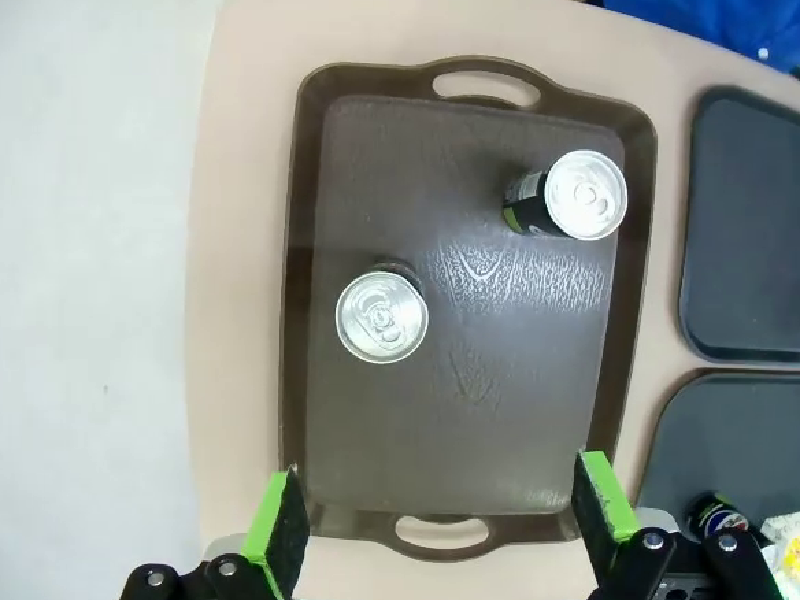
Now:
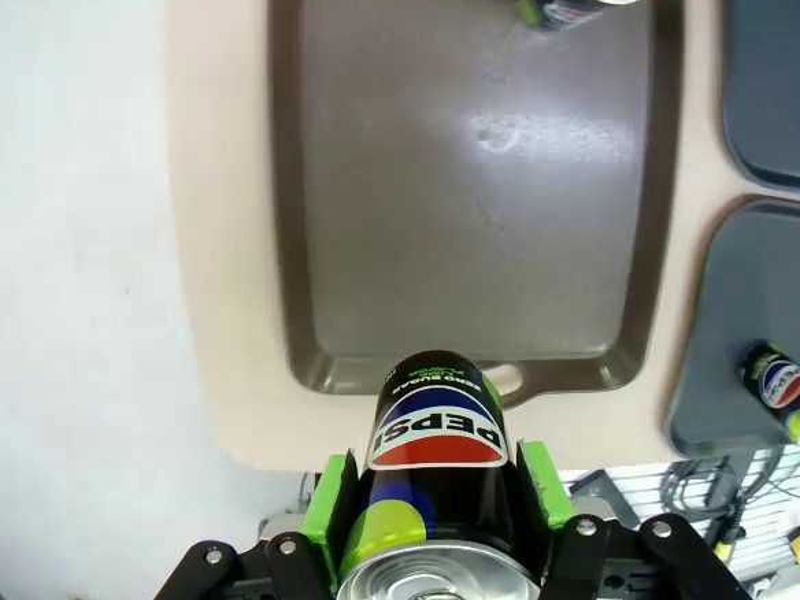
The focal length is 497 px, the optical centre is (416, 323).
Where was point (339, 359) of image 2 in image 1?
[325, 505]
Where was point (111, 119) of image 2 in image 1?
[113, 221]
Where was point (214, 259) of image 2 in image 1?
[221, 406]
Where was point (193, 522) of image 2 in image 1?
out of view
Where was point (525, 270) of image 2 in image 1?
[495, 439]
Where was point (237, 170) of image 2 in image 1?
[250, 332]
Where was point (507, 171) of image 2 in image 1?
[485, 356]
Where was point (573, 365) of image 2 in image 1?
[534, 519]
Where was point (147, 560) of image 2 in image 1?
out of view
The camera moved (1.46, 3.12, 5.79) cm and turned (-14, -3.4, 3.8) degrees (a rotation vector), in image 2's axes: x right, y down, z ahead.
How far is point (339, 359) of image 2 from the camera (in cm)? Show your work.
Same point in image 1: (325, 505)
Lens distortion: too large to triangulate
Depth by eye ≈ 40.2 cm
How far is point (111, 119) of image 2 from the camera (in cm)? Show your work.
Same point in image 1: (113, 221)
Lens distortion: too large to triangulate
Depth by eye ≈ 107.4 cm
